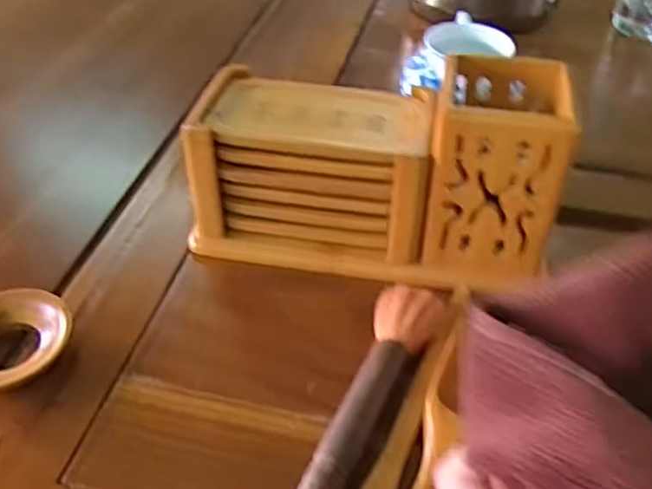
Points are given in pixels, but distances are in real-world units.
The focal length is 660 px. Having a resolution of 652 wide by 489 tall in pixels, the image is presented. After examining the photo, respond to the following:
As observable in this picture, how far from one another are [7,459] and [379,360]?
0.163 m

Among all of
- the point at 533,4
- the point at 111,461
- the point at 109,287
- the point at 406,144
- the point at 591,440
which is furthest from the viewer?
the point at 533,4

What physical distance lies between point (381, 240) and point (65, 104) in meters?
0.306

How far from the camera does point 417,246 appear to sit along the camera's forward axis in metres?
0.347

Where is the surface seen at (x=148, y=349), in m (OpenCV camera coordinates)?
(-0.086, 0.051, 0.327)

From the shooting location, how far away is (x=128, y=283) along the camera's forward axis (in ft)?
1.184

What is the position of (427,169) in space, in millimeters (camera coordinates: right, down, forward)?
(49, -36, 316)

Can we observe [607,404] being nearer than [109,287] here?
Yes

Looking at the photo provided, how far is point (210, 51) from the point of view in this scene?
59.7 cm

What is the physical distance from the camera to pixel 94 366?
31.7 centimetres

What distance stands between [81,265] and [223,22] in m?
0.339

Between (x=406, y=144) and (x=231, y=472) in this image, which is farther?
(x=406, y=144)

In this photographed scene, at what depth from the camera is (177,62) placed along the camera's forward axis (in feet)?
1.915

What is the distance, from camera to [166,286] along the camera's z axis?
1.185 feet

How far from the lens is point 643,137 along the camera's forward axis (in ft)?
2.054

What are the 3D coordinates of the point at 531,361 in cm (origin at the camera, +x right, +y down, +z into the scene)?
(5.5, 3.1, 17.5)

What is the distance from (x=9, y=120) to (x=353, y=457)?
376 millimetres

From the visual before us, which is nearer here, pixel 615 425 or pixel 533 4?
pixel 615 425

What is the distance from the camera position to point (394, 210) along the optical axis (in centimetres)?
33.3

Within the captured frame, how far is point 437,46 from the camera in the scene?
432 mm

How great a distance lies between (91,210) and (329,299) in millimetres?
195

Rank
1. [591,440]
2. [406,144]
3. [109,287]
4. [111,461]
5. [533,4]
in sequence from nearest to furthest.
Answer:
[591,440] → [111,461] → [406,144] → [109,287] → [533,4]

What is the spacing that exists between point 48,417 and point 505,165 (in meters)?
0.235
